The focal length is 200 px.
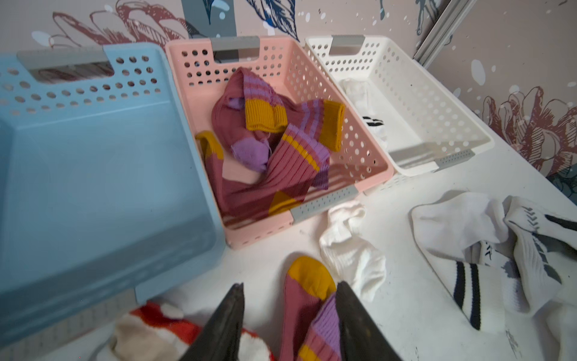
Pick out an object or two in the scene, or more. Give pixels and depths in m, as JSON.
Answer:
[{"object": "tabletop", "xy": [265, 260], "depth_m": 0.246}, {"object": "red sock", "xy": [184, 328], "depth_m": 0.190}, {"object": "purple-and-mustard sock", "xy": [307, 315], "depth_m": 0.212}, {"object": "pink basket", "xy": [325, 200], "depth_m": 0.205}]

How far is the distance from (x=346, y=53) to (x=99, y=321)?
506 millimetres

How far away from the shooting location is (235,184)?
0.905 feet

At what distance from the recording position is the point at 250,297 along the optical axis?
22.4 centimetres

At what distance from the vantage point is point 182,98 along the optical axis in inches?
9.82

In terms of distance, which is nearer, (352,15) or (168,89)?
(168,89)

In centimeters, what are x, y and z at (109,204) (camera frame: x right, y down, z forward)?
(-21.2, 3.2, 24.1)

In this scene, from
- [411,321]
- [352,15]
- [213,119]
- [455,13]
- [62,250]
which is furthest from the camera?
[455,13]

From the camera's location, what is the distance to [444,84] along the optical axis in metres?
0.615

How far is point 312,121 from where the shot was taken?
33.8cm

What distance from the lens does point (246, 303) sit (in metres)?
0.221

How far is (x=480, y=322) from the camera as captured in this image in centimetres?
24.2

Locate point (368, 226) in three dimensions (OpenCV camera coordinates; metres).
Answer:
(0.117, 0.068, 0.293)

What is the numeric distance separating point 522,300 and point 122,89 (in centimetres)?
61.6

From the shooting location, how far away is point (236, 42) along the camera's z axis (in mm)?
328

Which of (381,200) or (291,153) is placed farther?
(381,200)

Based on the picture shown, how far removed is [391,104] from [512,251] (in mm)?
316

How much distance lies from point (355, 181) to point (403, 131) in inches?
7.75
